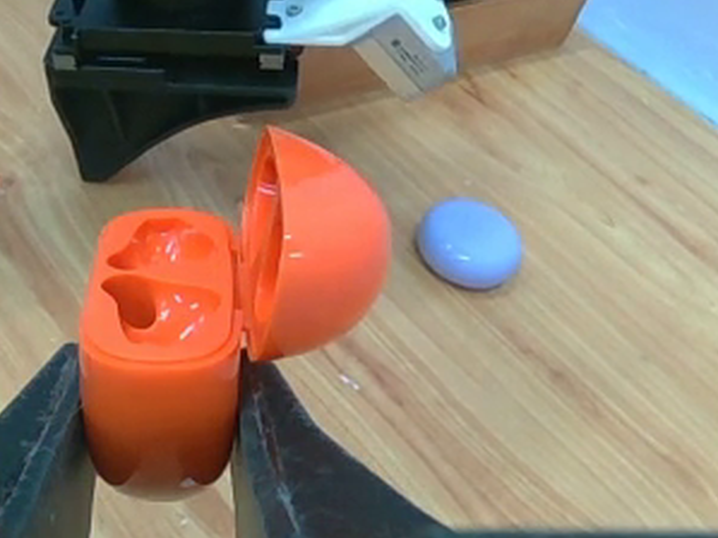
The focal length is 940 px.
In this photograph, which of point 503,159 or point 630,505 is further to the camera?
point 503,159

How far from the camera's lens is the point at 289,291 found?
10.7cm

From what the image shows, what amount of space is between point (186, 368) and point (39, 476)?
0.90 inches

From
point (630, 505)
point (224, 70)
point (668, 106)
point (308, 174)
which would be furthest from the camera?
point (668, 106)

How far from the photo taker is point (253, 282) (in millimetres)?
125

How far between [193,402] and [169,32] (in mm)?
256

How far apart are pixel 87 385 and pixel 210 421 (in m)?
0.016

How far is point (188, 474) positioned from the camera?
117 mm

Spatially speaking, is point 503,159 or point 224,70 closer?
point 224,70

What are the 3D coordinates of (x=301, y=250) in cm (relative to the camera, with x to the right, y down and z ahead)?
(-0.7, -0.2, 10.9)

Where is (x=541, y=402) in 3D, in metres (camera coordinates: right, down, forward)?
(0.077, 0.057, 0.422)

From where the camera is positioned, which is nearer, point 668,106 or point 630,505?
point 630,505

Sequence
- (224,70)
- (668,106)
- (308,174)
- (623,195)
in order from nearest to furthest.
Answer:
(308,174)
(224,70)
(623,195)
(668,106)

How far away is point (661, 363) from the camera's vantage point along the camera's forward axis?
462mm

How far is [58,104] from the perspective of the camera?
1.222ft

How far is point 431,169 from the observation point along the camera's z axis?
0.514 metres

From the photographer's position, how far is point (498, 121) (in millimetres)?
565

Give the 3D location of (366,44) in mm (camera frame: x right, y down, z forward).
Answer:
(2, -85, 358)

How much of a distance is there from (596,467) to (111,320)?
32.8 cm

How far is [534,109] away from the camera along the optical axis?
584 millimetres

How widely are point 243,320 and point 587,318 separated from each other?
370mm

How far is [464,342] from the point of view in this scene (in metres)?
0.433

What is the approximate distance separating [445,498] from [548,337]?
112 millimetres
